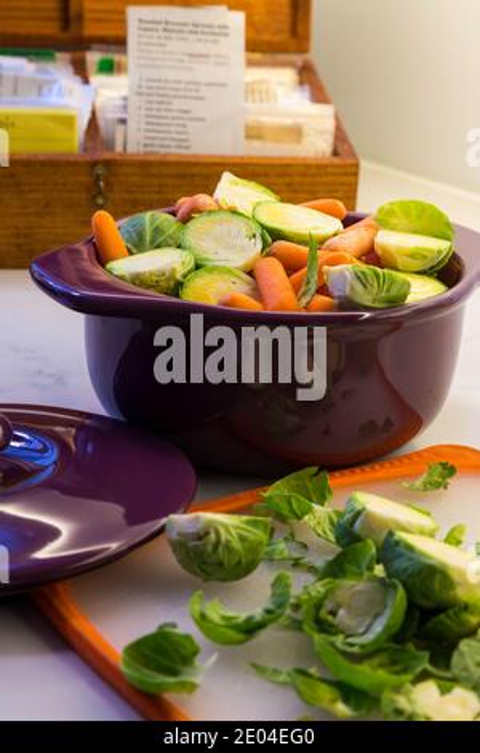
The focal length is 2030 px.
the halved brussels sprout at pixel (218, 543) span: 0.042 meters.
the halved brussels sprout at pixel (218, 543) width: 0.027 meters.
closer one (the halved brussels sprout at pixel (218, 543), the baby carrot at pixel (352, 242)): The halved brussels sprout.
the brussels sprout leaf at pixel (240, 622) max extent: 0.038 meters.
